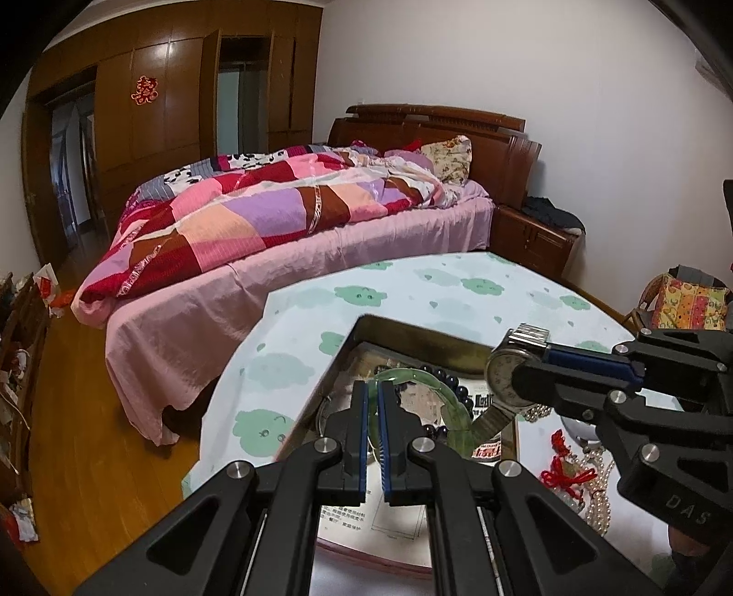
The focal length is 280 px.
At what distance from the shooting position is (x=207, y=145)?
215.5 centimetres

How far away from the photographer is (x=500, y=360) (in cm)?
11.7

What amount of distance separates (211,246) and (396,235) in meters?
0.670

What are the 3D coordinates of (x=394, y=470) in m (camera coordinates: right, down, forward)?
(0.007, 0.044, 0.073)

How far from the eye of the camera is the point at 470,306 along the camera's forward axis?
0.369 metres

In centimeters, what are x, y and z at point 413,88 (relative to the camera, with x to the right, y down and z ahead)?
(37.9, -197.2, 183.4)

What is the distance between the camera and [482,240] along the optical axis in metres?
1.542

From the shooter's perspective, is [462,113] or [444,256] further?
[462,113]

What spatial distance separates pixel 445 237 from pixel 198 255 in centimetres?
105.3

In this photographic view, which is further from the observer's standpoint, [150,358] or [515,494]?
[150,358]

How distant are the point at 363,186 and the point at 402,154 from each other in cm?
66.6

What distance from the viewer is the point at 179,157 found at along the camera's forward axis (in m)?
2.085

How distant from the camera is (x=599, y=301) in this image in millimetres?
1469

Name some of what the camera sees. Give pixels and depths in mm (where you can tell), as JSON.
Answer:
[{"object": "bed", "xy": [275, 220], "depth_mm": 792}, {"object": "cloud-print cloth", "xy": [435, 284], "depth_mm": 400}, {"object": "green jade bangle", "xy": [451, 398]}, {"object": "pale bangle", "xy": [580, 429]}, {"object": "red knotted charm", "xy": [561, 475], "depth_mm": 173}, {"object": "pearl string", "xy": [600, 500]}]

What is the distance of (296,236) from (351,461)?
0.855 metres

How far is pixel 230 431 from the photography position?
0.198 meters

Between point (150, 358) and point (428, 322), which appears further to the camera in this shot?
point (150, 358)

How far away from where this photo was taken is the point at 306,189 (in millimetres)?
917
